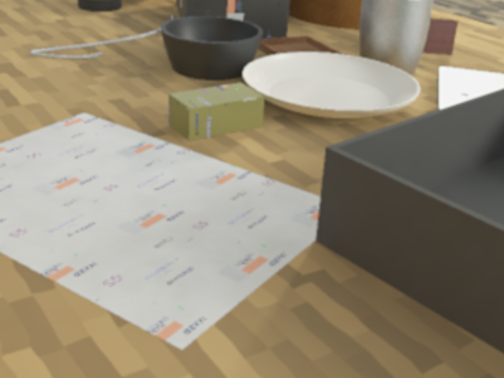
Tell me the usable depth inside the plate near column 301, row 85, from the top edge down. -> 2.0 centimetres
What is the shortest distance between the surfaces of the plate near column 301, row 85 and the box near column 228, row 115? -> 1.6 centimetres
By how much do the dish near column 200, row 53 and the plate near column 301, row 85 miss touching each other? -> 0.9 centimetres
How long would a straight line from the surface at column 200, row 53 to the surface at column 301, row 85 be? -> 11.9 centimetres
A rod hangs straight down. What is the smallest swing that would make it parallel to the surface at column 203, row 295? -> 90 deg
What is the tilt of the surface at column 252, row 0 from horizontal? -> 90 deg
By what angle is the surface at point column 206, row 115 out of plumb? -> 0 deg
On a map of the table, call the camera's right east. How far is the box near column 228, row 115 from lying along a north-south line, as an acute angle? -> 55 deg
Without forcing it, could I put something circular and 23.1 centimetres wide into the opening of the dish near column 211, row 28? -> nope
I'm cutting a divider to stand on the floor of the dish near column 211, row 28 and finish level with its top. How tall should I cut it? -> 4.5 centimetres
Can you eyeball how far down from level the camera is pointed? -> 27 deg
